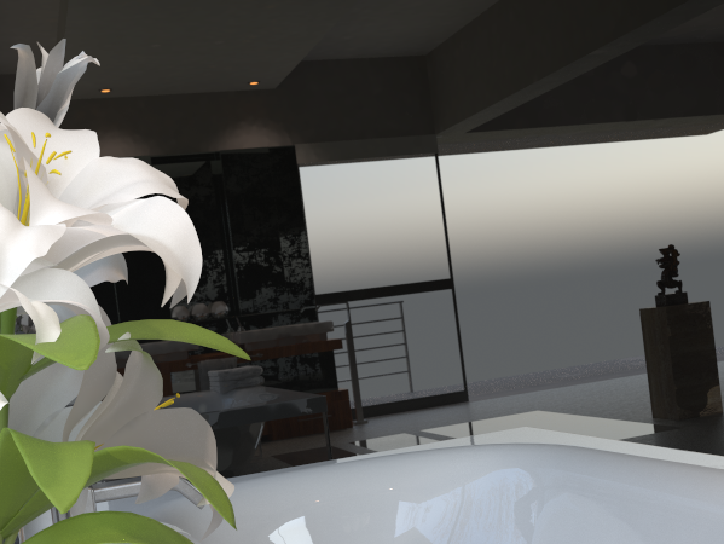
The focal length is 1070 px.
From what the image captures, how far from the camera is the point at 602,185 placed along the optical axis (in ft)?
15.3

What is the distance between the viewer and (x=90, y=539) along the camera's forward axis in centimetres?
73

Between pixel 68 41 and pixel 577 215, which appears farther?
pixel 577 215

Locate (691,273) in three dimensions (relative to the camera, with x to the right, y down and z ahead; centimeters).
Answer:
(148, 1, 477)

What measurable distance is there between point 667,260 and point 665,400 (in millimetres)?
625

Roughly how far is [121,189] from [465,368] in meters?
3.74

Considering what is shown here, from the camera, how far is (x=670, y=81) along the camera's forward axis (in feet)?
15.8

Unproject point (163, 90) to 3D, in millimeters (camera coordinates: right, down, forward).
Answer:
(-749, -686, 4139)

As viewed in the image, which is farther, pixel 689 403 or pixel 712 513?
pixel 689 403

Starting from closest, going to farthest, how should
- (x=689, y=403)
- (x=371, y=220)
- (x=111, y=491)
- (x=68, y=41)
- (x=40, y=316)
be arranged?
(x=40, y=316) → (x=111, y=491) → (x=68, y=41) → (x=371, y=220) → (x=689, y=403)

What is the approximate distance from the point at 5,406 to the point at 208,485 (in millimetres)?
167

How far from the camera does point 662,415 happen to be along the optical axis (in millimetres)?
4678

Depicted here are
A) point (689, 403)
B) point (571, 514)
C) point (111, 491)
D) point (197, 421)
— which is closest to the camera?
point (197, 421)

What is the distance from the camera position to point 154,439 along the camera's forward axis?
81 cm

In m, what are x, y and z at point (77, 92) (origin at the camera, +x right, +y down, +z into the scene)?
(-1.05, -0.66, 4.05)

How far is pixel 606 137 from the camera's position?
4.69m

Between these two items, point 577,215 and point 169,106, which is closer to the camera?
point 169,106

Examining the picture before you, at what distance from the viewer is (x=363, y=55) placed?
14.4 ft

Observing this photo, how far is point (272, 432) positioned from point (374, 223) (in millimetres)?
930

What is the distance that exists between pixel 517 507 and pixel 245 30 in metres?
2.33

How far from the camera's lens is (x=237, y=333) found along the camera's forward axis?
4.15 m

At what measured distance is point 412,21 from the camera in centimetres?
446

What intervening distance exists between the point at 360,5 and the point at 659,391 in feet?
6.88
